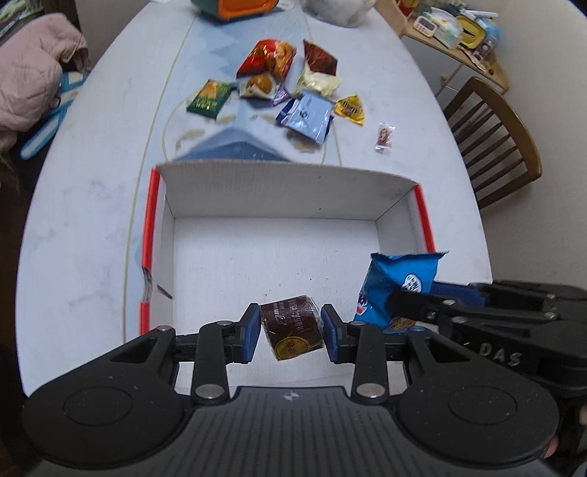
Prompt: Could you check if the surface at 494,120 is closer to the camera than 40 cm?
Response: Nope.

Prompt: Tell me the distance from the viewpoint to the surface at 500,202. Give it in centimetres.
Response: Approximately 91.4 cm.

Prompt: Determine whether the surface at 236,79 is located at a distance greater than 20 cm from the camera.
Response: Yep.

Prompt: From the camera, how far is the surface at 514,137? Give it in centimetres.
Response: Approximately 70.6 cm.

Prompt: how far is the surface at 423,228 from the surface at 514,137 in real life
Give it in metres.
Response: Approximately 0.897 m.

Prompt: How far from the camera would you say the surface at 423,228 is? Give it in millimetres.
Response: Approximately 274 mm.

